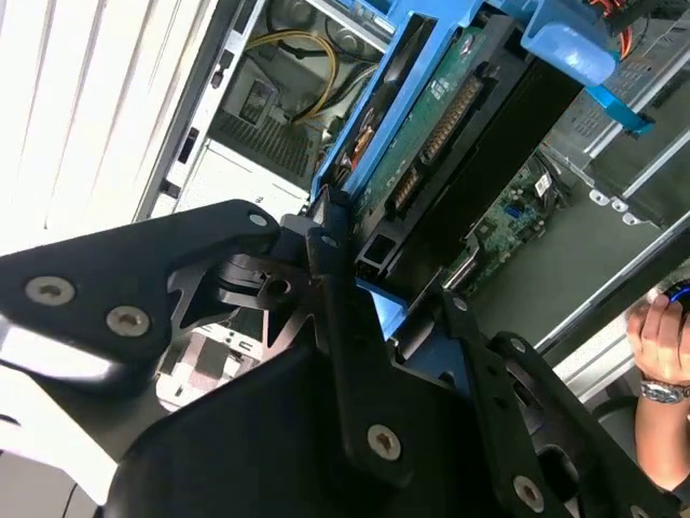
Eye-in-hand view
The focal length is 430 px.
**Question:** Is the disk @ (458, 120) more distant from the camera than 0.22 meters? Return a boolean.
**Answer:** False

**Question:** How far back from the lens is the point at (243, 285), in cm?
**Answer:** 10.6 centimeters

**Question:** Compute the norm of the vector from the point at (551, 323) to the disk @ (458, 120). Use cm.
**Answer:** 31.7 centimeters

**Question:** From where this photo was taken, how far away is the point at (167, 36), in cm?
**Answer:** 39.9 centimeters

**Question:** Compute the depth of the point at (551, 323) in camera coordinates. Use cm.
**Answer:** 36.9 centimeters

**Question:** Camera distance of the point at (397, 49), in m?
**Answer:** 0.172 meters

